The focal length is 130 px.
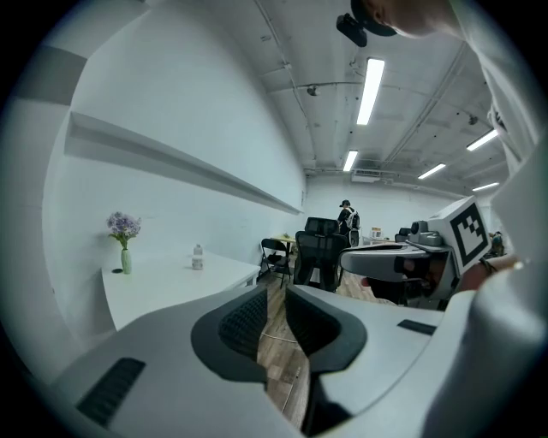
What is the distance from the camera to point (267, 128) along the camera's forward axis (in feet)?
5.67

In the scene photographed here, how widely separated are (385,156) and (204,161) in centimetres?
493.5

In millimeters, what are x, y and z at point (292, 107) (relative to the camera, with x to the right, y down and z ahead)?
(295, -2144, 1991)

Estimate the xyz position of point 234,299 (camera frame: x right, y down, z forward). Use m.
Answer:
(-0.030, 0.057, 0.082)

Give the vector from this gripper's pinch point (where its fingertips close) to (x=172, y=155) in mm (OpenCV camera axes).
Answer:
(-735, -507, 594)

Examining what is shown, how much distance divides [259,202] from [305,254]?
109.8 cm

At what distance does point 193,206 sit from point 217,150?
0.51 meters

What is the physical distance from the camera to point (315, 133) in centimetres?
284.8

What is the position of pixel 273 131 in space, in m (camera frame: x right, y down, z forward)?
(-0.055, -1.506, 1.941)

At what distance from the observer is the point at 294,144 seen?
10.441 ft

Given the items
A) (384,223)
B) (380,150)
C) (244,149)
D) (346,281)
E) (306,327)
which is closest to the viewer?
(306,327)

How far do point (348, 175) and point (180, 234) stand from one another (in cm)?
532.9

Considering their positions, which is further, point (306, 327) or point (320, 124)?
point (320, 124)

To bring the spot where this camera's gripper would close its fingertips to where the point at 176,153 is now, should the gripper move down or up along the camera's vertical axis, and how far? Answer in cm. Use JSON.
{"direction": "up", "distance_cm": 50.3}

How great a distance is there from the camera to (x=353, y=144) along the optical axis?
3.00 metres

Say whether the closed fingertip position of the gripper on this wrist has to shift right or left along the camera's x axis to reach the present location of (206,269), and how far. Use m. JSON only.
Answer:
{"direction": "left", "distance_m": 0.448}

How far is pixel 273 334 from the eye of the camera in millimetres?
1043

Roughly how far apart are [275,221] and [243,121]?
1915mm

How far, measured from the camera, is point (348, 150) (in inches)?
129.50

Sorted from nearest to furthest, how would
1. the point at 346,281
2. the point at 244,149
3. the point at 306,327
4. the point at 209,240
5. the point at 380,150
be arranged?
the point at 306,327
the point at 209,240
the point at 244,149
the point at 346,281
the point at 380,150

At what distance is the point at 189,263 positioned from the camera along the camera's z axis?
0.76 meters

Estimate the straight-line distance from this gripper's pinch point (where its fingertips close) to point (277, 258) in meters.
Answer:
2.19

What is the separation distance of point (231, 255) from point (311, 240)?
3.051ft

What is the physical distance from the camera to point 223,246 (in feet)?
4.38

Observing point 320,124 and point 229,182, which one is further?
point 320,124

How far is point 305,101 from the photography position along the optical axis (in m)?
1.96

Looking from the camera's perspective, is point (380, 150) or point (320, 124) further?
point (380, 150)
